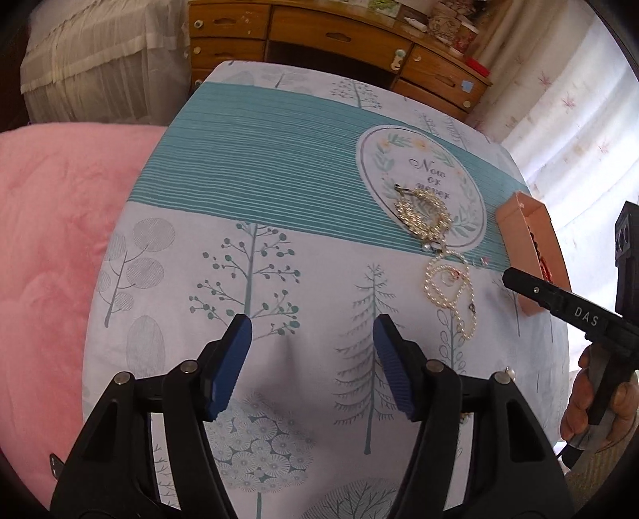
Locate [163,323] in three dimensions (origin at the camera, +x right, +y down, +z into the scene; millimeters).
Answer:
(-113, 55, 155)

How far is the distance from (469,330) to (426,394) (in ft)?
0.625

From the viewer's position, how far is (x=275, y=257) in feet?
0.645

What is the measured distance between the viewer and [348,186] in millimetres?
245

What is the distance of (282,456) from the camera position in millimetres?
132

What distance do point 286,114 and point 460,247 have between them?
0.267 metres

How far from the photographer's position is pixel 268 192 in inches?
8.76

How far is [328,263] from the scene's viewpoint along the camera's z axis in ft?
0.671

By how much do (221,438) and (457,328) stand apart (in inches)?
8.98

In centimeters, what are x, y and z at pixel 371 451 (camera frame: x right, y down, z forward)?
(4.6, 16.1, 14.3)

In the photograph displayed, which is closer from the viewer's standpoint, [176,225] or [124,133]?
[176,225]

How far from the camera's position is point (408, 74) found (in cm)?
68.2

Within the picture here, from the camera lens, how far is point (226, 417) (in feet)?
0.451

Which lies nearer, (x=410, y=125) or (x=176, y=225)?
(x=176, y=225)

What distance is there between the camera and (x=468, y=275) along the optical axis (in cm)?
23.3

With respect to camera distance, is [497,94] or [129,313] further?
[497,94]

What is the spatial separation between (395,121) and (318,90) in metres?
0.129

